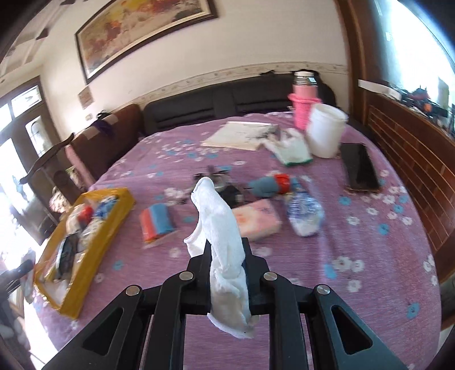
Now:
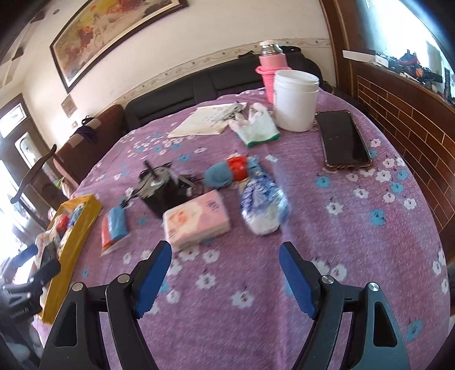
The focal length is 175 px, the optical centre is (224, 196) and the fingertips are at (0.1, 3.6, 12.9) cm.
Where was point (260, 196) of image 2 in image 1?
[305, 206]
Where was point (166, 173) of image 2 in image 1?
[223, 179]
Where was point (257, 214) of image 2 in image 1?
[303, 220]
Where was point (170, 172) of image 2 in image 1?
[228, 179]
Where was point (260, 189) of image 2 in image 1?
[305, 201]
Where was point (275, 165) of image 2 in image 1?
[309, 184]
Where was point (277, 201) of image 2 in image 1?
[316, 212]
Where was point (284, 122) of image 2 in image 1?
[315, 149]
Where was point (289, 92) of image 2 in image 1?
[323, 124]
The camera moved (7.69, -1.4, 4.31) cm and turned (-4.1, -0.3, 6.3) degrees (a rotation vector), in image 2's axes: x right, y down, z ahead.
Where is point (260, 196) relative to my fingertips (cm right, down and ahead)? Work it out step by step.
In image 1: (305, 206)
Lens distortion: too large to triangulate
Depth ≈ 18.8 cm
Right of the camera = (x - centre x) × depth / focal length = (260 - 224) × 18.8 / 175 = 3.9 cm
Down from the camera = (y - centre y) × depth / focal length = (196 - 196) × 18.8 / 175 = 0.0 cm
From the fingertips = (right, down, depth) - fingertips = (3.9, 0.0, 18.8) - (0.1, 3.6, 12.9) = (3.8, -3.6, 5.9) cm
If I closed now, would that point be between the fingertips? no
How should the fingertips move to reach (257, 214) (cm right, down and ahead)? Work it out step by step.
In image 1: (303, 220)
Lens distortion: too large to triangulate
Depth ≈ 18.0 cm
Right of the camera = (x - centre x) × depth / focal length = (257 - 224) × 18.0 / 175 = 3.4 cm
Down from the camera = (y - centre y) × depth / focal length = (214 - 196) × 18.0 / 175 = 1.9 cm
From the fingertips = (right, down, depth) - fingertips = (3.4, 1.9, 18.0) - (0.1, 3.6, 12.9) = (3.3, -1.7, 5.1) cm
If I closed now, would that point be between the fingertips? no
